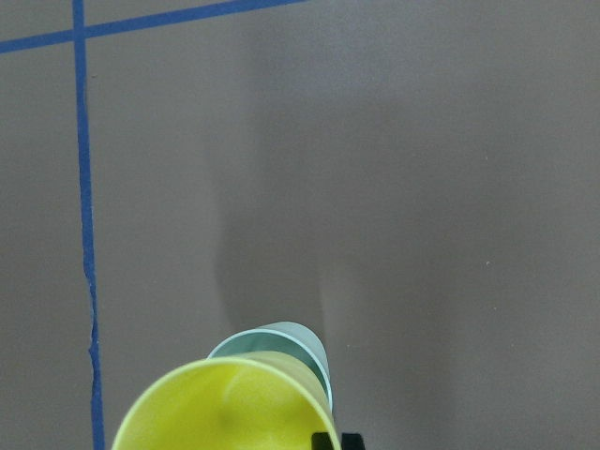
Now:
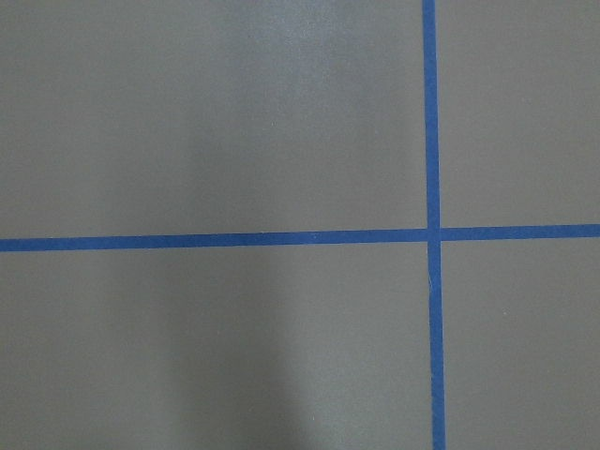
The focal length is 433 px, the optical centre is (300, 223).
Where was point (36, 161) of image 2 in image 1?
out of view
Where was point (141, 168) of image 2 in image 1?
out of view
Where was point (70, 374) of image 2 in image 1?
[222, 139]
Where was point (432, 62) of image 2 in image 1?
out of view
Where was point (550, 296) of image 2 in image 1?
out of view
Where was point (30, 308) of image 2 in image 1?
[179, 79]
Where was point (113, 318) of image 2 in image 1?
[261, 78]
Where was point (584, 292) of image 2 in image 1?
out of view
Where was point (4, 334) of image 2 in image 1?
[155, 106]
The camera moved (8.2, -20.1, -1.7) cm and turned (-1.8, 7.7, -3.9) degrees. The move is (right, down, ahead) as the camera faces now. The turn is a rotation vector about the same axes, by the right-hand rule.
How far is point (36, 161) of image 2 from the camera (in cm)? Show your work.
Match in image 1: out of view, so can't triangulate
Estimated depth ≈ 34.3 cm
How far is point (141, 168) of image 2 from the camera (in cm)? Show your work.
Match in image 1: out of view, so can't triangulate
Estimated depth ≈ 34.3 cm
